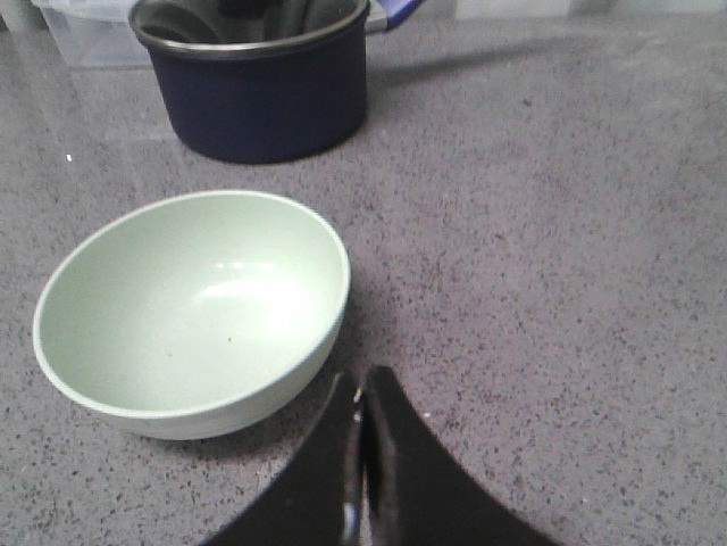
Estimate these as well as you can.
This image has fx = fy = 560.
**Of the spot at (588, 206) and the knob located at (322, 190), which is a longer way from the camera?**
Not in frame

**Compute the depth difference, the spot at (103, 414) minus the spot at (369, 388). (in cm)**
10.0

